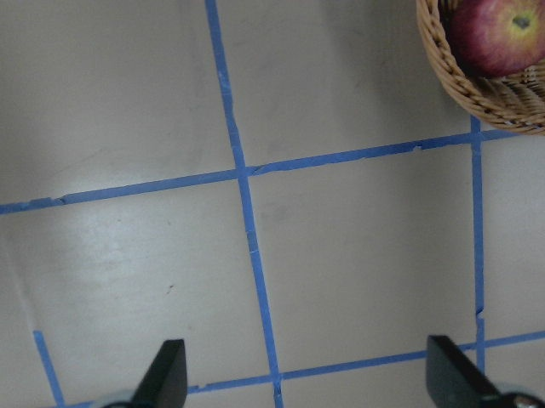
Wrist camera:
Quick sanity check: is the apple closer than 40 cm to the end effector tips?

yes

